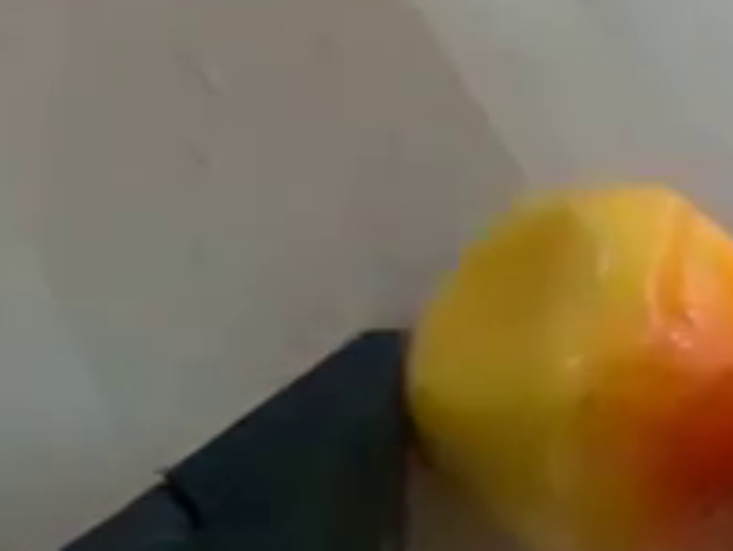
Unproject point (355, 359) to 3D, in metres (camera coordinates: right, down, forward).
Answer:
(-0.001, 0.007, 0.098)

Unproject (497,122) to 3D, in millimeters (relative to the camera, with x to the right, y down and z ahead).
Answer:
(13, -15, 114)

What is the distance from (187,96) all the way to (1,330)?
28 millimetres

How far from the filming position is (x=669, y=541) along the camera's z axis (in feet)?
0.287

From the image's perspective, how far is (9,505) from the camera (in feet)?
0.378

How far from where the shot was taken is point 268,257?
11.5 cm

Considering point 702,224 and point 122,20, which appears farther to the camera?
point 122,20

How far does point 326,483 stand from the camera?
0.077 metres

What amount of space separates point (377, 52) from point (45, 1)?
0.033 m

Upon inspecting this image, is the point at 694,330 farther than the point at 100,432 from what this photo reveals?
No

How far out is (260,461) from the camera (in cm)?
8.0

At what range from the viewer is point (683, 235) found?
0.285 ft

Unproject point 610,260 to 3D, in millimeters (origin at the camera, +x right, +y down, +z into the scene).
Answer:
(18, -1, 86)

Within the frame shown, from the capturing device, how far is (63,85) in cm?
11.8

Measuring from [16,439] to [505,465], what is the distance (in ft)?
0.165

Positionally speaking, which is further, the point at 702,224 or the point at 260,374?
the point at 260,374

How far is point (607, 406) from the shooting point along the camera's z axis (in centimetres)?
8.4

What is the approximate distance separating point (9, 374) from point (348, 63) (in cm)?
4.3

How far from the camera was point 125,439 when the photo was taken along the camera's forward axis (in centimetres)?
11.5

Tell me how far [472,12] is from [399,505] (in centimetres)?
4.8
